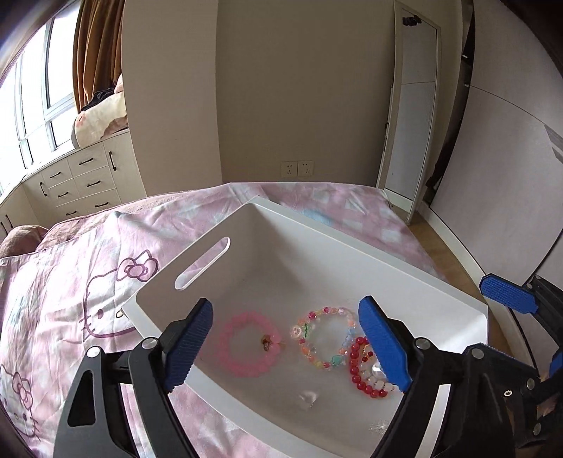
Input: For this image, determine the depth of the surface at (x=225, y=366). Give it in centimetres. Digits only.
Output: 19.5
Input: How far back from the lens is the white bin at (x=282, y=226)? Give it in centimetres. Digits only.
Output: 22.8
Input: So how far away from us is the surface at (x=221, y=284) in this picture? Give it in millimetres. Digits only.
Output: 243
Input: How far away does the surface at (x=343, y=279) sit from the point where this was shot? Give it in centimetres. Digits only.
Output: 22.1
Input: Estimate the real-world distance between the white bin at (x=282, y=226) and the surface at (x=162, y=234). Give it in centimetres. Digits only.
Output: 20.7
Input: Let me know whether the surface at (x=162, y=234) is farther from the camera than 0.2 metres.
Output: yes
